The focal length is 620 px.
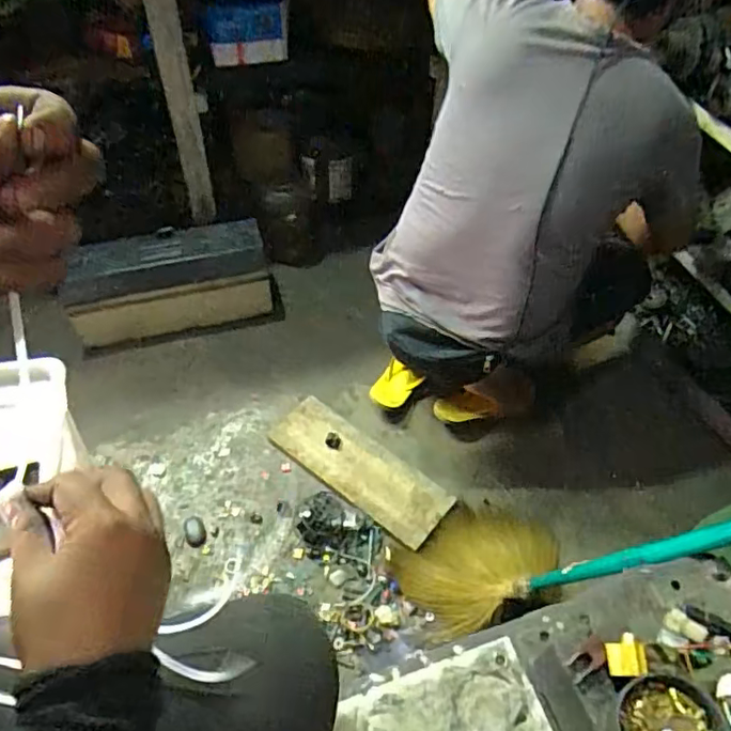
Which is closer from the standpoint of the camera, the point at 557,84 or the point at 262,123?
the point at 557,84

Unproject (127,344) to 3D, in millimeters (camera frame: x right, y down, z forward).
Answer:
(-621, -54, 1617)

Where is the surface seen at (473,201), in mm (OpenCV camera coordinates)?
(183, -276, 1041)

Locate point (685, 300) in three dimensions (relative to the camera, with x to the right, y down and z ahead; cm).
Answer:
(83.9, -16.9, 162.0)

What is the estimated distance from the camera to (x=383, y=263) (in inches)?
48.52

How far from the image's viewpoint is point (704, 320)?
5.246ft

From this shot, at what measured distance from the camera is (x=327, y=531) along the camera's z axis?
1252 millimetres

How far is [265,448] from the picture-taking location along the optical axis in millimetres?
1399

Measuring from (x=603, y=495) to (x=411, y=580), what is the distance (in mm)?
493

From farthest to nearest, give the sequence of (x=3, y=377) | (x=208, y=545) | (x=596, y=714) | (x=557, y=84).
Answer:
1. (x=208, y=545)
2. (x=3, y=377)
3. (x=557, y=84)
4. (x=596, y=714)

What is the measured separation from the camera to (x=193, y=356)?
1590 millimetres

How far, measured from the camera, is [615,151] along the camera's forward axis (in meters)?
1.01

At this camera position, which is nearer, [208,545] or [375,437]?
[208,545]

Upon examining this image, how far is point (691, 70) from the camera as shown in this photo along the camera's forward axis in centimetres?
149.8

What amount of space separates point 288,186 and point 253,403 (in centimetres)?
66.8

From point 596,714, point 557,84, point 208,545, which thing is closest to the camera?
point 596,714

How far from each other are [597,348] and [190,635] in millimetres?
1470

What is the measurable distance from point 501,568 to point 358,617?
0.30 metres

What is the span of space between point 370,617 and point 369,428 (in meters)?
0.43

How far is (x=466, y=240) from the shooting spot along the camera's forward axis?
1.09 metres

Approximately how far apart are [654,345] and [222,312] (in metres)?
1.15

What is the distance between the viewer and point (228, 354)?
61.92 inches
